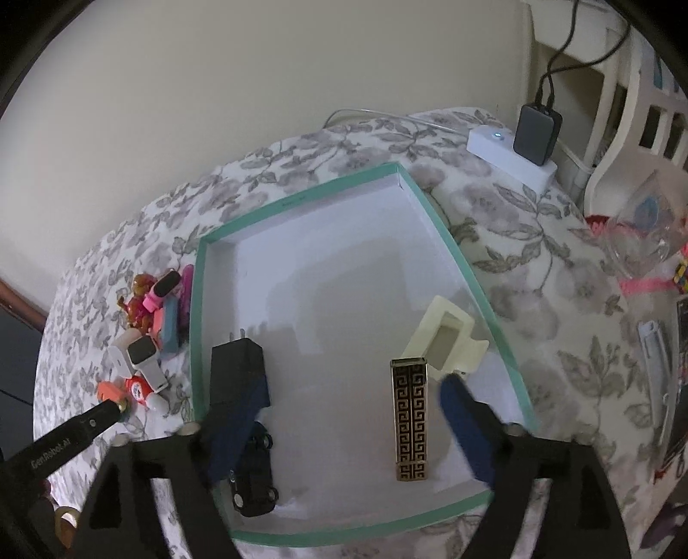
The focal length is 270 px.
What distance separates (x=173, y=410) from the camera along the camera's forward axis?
0.207 metres

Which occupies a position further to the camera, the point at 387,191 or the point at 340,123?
the point at 340,123

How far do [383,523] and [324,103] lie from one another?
53.0cm

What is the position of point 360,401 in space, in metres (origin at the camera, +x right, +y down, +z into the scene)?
(0.009, 0.070, 0.179)

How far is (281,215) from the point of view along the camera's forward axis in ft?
0.870

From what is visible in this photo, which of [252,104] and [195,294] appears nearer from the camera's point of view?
[195,294]

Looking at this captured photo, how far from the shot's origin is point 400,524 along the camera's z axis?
12.0cm

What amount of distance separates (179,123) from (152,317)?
1.136 ft

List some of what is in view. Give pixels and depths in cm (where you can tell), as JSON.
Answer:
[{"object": "white chair", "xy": [622, 159]}, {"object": "dark adapter", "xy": [535, 133], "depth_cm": 18.2}, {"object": "black charger", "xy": [236, 370], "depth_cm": 18.0}, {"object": "cream clip", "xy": [447, 339], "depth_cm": 16.0}, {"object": "clear bag", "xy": [645, 223]}, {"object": "gold-and-black patterned bar", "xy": [410, 419], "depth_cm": 13.9}]

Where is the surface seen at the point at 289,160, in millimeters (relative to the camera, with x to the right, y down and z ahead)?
(-85, -204, 334)

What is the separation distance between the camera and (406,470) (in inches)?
5.41

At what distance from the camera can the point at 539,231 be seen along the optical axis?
8.24 inches

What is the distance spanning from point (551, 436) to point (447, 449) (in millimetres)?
85

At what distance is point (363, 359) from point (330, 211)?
158mm

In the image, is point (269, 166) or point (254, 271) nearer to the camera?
point (254, 271)

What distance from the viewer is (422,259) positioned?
21.9cm

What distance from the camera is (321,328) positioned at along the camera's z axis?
210mm

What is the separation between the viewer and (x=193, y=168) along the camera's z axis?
40.2 centimetres
